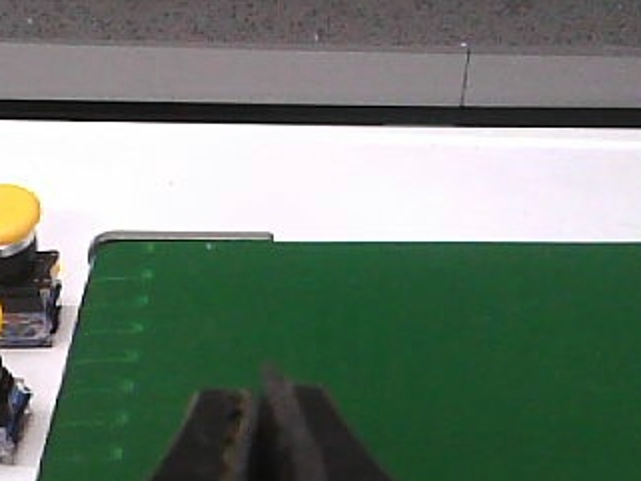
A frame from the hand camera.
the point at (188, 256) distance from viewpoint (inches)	16.2
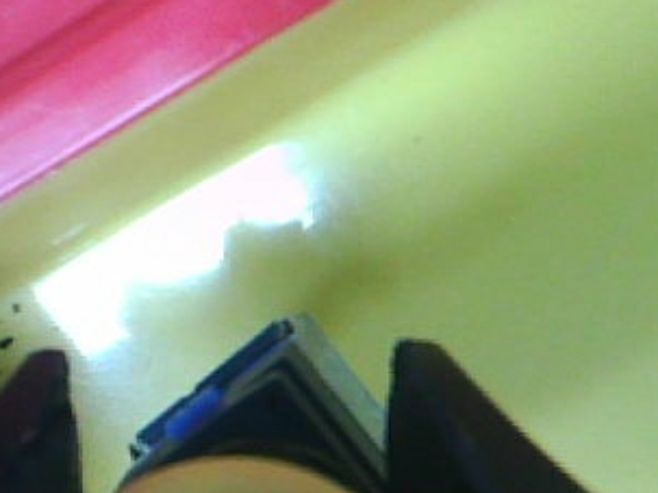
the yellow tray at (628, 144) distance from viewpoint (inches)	7.3
